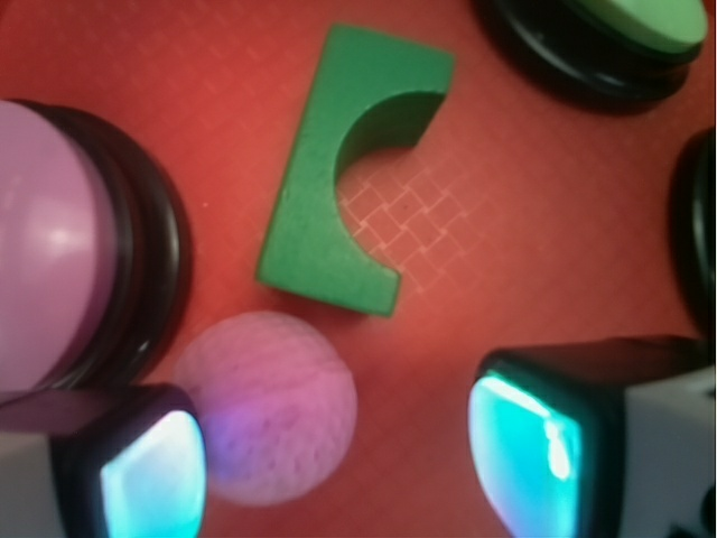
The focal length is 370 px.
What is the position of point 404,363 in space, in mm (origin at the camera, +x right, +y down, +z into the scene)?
(18, 25, 103)

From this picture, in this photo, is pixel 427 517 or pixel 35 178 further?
pixel 427 517

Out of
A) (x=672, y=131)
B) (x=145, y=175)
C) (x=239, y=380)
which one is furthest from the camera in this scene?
(x=672, y=131)

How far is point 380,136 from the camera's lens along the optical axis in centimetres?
9.6

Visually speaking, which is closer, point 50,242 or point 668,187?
point 50,242

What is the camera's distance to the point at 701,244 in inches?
3.95

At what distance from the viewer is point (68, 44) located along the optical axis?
106 mm

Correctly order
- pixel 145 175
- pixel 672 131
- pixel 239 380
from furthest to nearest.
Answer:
pixel 672 131, pixel 145 175, pixel 239 380

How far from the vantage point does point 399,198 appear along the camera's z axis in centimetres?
10.6

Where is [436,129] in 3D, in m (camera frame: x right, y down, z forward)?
(0.028, -0.043, 0.108)

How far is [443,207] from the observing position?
0.350 feet

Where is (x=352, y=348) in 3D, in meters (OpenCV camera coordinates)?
(0.003, 0.020, 0.103)

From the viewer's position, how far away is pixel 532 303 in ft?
0.35

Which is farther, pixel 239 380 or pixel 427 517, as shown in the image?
pixel 427 517

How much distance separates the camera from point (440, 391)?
10.3 centimetres

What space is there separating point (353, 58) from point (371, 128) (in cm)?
1.6

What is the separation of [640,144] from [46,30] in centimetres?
19.8

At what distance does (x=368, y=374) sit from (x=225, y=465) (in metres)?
0.05

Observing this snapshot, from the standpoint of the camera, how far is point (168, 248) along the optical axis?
9.3 centimetres

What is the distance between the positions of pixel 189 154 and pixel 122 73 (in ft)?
0.11

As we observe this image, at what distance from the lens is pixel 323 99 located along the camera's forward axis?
0.250 ft

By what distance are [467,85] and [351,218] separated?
0.182ft

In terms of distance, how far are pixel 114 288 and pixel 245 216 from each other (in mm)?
39
